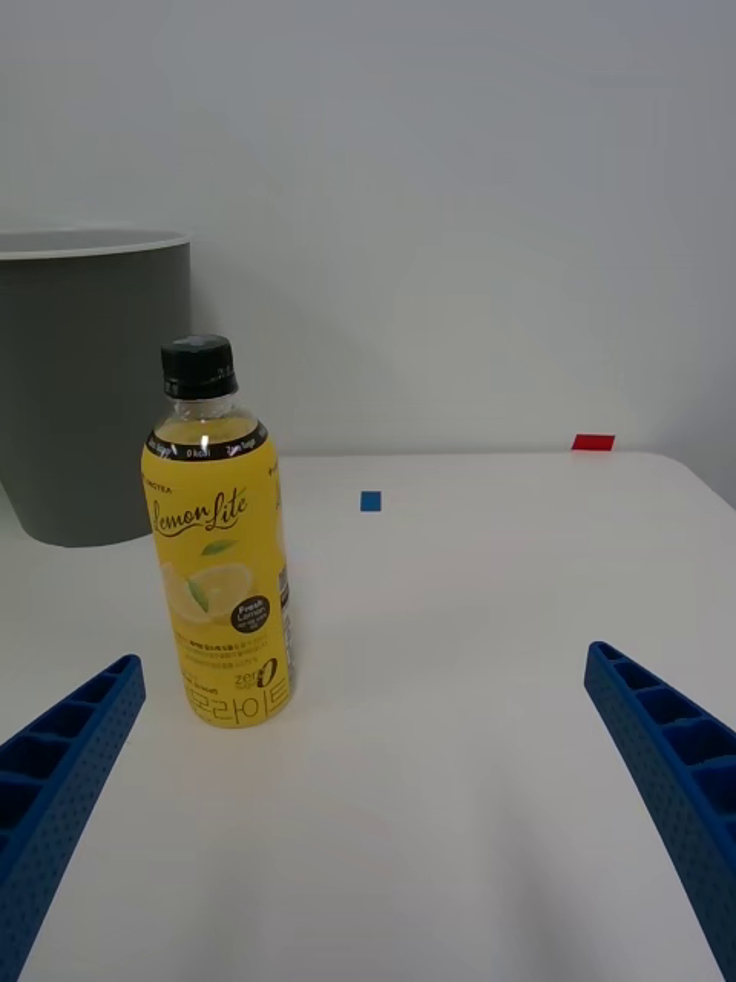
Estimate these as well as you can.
Given the bottle and the gray bin, return the one farther from the camera. Answer: gray bin
Edge to edge, how wide is the bottle? I need it in inches. Digits only. Answer: 2.4
